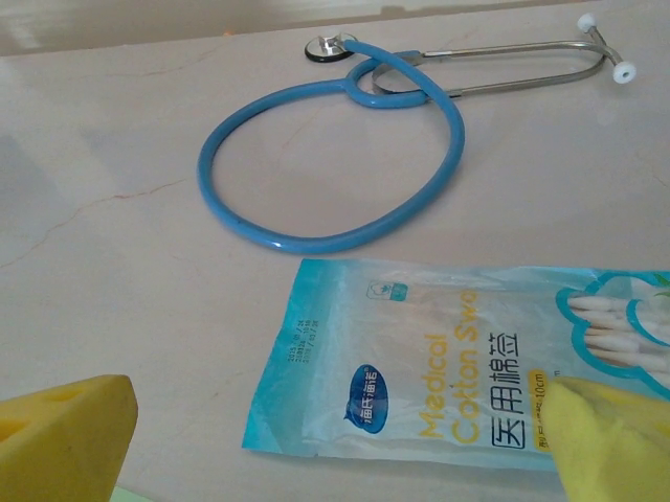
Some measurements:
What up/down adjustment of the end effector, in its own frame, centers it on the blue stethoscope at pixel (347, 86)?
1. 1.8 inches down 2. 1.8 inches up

2. 1.8 inches up

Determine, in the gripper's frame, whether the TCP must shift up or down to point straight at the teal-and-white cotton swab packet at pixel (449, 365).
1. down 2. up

1. down

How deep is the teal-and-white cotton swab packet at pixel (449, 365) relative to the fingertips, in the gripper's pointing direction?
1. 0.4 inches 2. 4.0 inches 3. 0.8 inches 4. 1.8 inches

4. 1.8 inches

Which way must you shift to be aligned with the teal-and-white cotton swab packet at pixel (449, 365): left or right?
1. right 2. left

1. right

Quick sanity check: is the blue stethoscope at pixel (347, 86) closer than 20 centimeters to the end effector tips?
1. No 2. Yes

1. No

